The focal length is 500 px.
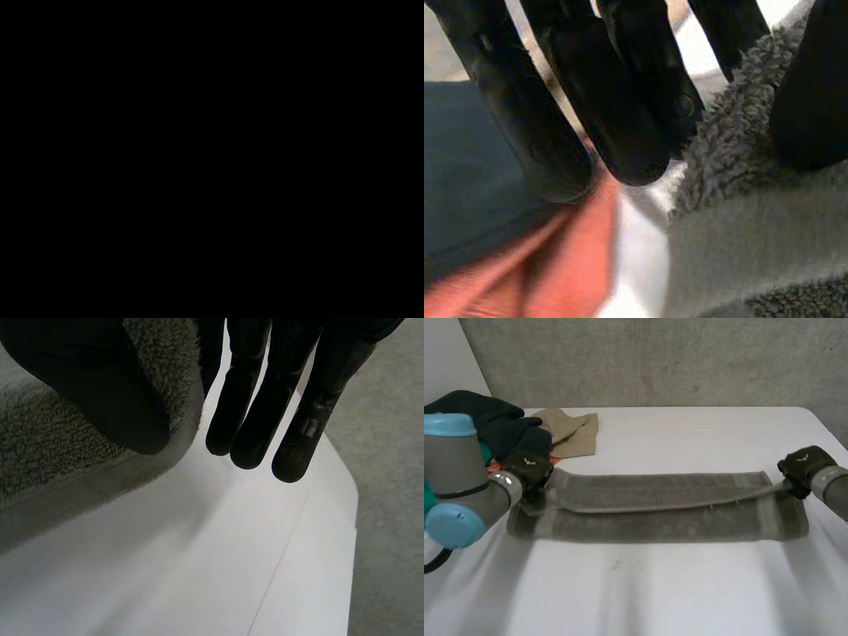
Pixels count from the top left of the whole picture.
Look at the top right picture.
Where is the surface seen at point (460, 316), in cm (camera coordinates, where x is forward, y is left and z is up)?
(20.5, 7.0, -6.3)

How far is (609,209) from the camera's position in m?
0.262

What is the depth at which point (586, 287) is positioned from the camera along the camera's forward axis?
0.232 meters

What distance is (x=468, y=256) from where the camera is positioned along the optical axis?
211 millimetres

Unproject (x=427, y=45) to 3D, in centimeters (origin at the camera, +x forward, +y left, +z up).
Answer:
(57.8, 22.5, 12.2)

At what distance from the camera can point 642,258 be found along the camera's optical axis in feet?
0.770

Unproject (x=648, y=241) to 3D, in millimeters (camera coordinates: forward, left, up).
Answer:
(239, -6, -40)

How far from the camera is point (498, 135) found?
26.0cm

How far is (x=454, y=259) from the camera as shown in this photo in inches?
8.12

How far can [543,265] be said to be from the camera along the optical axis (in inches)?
9.99

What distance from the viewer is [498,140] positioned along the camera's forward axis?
25.8 centimetres

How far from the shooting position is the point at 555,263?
0.819 feet

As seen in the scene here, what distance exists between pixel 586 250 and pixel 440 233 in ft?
0.223
